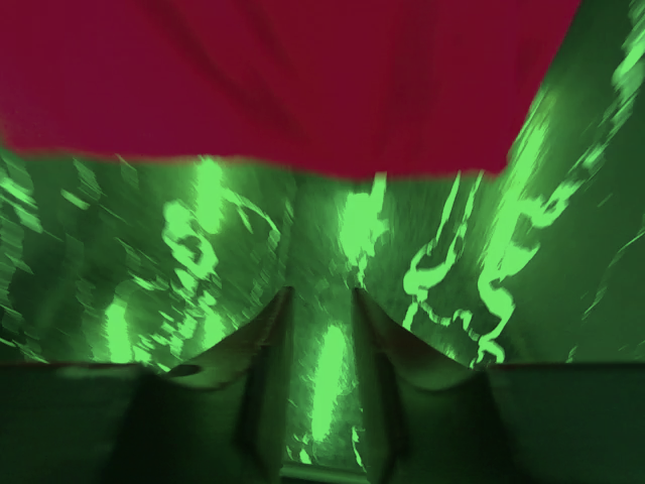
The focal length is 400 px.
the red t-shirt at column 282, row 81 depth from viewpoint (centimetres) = 16.7
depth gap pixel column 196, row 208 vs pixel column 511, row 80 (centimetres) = 4.6
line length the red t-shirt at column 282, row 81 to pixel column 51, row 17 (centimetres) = 9.1
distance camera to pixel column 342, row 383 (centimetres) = 26.0
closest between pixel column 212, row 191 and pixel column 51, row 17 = pixel column 51, row 17
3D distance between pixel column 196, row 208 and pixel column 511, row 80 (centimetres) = 15.8
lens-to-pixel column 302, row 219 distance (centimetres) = 20.4
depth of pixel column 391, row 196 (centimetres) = 19.5
